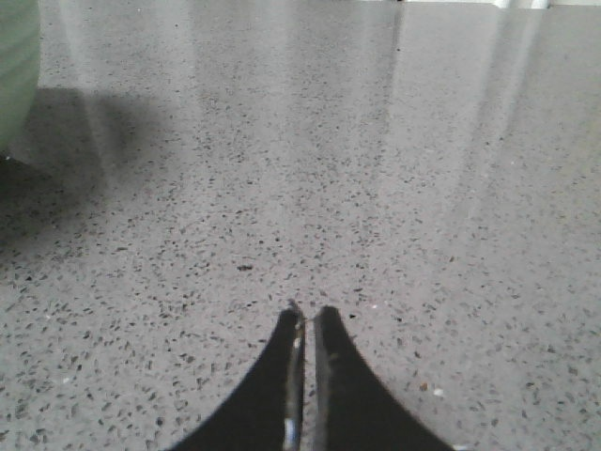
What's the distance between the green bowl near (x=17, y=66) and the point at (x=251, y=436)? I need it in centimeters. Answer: approximately 19.5 cm
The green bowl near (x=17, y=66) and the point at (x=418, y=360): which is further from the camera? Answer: the green bowl near (x=17, y=66)
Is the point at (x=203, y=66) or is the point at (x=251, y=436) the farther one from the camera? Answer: the point at (x=203, y=66)
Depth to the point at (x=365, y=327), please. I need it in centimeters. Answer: approximately 16.8 cm
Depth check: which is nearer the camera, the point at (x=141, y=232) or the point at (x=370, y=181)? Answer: the point at (x=141, y=232)
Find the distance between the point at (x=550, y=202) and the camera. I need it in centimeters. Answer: approximately 23.7 cm
